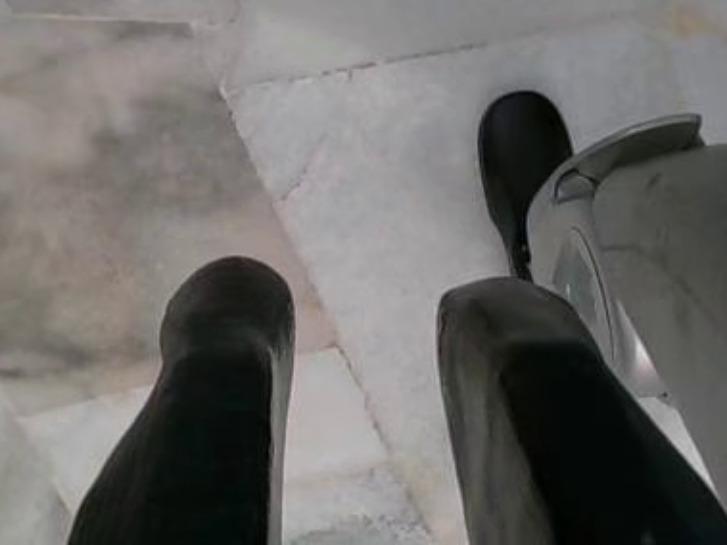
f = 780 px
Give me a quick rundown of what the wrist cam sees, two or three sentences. The camera looks down at a floor of pale stone slabs, with a brownish-grey veined slab on the left. Two dark gripper fingers come up from the bottom edge. On the right there's a rounded silver-grey object with a black rounded piece next to it, partly hidden by the right finger.
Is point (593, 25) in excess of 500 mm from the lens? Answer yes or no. Yes.
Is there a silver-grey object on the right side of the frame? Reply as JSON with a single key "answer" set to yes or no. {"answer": "yes"}
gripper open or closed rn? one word Open
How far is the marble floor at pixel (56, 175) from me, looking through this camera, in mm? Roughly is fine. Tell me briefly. That's 645 mm.
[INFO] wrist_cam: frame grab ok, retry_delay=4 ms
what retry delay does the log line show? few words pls 4 ms
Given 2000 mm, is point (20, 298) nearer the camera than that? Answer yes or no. Yes.
